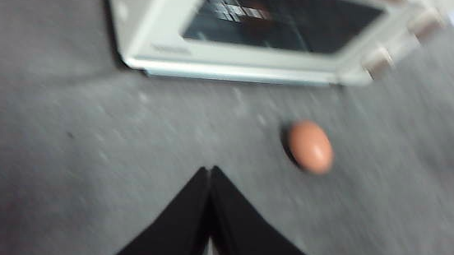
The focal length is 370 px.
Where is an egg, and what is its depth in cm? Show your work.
Pixel: (310, 146)
Edges: (298, 122), (323, 173)
Span in pixels = √((323 − 298)² + (173 − 122)²) = 57 px
Actual span ≈ 6.3 cm
Depth = focal length × actual span ÷ span in pixels = 370 × 6.3 ÷ 57 = 40.9 cm
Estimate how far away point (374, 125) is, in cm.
55.2
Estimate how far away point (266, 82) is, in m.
0.489
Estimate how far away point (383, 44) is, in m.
0.473
